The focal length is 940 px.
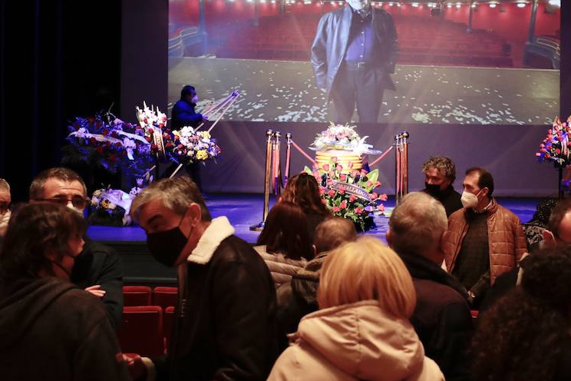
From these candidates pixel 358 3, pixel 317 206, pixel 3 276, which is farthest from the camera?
pixel 358 3

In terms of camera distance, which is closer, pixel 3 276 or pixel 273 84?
pixel 3 276

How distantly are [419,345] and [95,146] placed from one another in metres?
7.66

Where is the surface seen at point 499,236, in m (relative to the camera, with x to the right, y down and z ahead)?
(1.03, 0.22, 4.47)

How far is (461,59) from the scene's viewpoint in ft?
42.0

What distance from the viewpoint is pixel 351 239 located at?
306cm

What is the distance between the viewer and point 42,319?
2.11 meters

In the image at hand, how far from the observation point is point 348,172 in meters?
8.58

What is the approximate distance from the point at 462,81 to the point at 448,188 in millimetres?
7853

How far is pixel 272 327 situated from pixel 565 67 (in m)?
11.2

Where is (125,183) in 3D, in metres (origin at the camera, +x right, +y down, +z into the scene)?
(-1.76, -0.08, 10.50)

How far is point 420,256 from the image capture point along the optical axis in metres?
2.68

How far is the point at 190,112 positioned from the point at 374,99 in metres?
3.12

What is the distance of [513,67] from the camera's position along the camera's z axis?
12736 millimetres

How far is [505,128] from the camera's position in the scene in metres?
12.9

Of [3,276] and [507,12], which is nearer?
[3,276]

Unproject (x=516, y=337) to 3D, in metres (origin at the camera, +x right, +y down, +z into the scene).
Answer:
(0.49, 0.31, 1.98)

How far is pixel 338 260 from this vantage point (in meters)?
1.99

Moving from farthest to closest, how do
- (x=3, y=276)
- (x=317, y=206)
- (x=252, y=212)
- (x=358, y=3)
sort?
(x=358, y=3) → (x=252, y=212) → (x=317, y=206) → (x=3, y=276)

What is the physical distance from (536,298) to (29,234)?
1150 mm

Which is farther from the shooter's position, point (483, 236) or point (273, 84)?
point (273, 84)

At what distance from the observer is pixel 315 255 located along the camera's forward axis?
337cm

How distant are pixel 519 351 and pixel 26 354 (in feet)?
3.50
